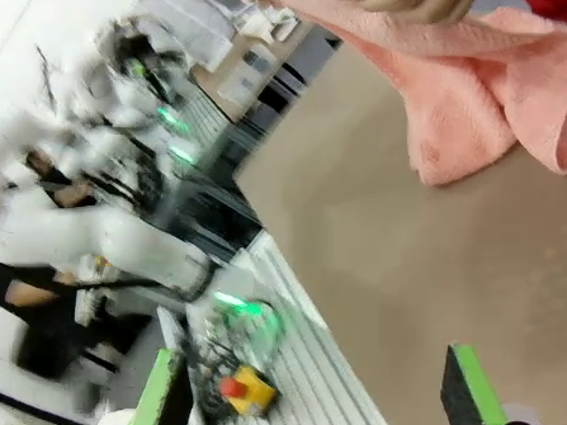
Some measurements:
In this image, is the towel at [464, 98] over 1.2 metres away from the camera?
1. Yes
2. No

2

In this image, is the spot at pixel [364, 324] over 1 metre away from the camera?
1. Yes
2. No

2

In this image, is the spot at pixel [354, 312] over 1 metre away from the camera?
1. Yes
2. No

2

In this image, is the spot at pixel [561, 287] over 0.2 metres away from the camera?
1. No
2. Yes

2

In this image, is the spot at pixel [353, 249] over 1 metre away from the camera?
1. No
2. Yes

1

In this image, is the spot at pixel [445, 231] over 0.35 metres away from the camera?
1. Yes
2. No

1

